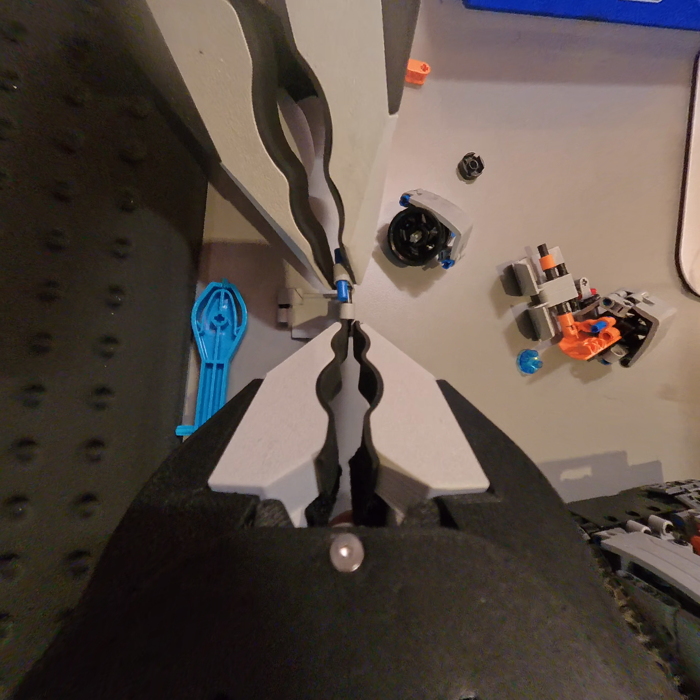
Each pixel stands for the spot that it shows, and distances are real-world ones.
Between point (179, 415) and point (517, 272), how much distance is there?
0.209 meters

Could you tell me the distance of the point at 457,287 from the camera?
7.37 inches

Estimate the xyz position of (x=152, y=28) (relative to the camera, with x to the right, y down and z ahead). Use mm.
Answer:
(-56, -91, 84)

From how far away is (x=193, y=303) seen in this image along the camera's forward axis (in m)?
0.147

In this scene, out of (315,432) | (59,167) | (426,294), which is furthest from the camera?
(426,294)

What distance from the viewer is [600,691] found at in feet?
0.121

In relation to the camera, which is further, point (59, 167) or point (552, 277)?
point (552, 277)

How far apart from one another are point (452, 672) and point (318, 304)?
5.77 inches

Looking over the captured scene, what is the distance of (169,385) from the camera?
0.443ft

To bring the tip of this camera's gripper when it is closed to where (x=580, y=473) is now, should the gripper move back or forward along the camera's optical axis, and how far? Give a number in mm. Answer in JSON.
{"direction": "forward", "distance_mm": 47}

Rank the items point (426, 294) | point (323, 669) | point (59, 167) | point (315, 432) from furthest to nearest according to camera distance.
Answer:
1. point (426, 294)
2. point (59, 167)
3. point (315, 432)
4. point (323, 669)

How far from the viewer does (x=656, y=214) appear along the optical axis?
22.9 centimetres

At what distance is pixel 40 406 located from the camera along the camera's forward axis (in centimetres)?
11.8

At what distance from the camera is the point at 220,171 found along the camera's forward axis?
0.520 ft

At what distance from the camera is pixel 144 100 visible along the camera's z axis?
134 millimetres

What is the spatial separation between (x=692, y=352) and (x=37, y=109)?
426mm

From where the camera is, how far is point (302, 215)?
0.116 meters

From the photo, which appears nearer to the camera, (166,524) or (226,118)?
(166,524)

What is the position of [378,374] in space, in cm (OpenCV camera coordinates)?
(0.9, 0.8, 9.7)

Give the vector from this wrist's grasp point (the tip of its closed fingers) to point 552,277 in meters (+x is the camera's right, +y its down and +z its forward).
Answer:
(0.131, -0.032, 0.038)

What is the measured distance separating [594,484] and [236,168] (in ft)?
0.912

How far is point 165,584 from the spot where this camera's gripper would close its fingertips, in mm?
122

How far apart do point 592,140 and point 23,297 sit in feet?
1.168

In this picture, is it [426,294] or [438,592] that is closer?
[438,592]

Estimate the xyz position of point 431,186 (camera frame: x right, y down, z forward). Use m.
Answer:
(0.052, -0.104, 0.188)

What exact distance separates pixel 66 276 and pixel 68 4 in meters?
0.121

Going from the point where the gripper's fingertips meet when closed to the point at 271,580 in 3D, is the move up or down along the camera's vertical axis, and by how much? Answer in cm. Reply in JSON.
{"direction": "down", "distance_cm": 5.1}
